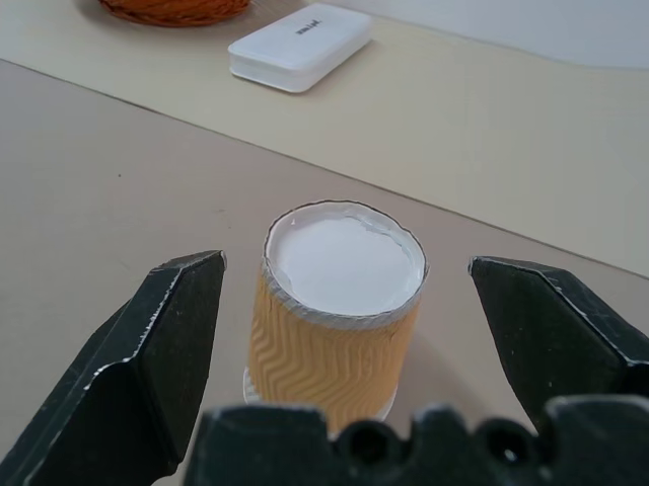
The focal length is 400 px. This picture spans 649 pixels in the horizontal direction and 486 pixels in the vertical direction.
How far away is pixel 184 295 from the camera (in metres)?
0.073

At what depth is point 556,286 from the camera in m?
0.073

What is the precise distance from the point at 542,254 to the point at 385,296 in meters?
0.191

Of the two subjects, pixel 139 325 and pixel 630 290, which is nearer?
pixel 139 325

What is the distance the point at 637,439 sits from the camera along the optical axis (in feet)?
0.157

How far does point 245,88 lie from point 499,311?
0.357 m

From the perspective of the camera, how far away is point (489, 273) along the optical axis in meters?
0.095

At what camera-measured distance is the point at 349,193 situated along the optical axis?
287 millimetres

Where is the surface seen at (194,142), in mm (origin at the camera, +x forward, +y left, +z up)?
(310, 96, 76)

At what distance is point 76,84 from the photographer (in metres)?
0.352

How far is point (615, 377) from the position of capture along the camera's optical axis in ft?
0.194

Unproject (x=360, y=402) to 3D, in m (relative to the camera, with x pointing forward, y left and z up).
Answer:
(0.127, -0.014, -0.052)

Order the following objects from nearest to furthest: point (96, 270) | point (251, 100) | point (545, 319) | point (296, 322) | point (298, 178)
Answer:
point (545, 319)
point (296, 322)
point (96, 270)
point (298, 178)
point (251, 100)

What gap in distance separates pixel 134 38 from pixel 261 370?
43.8 centimetres

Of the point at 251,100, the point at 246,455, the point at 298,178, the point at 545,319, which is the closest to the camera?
the point at 246,455

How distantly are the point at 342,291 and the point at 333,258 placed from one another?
0.013 meters

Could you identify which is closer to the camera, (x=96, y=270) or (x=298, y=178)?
(x=96, y=270)

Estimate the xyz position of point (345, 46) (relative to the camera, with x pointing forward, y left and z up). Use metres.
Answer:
(0.417, -0.029, 0.203)

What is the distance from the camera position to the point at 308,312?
0.110 meters

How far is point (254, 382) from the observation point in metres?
0.135

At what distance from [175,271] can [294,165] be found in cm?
23.8

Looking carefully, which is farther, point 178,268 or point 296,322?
point 296,322

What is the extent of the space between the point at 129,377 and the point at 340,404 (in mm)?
83
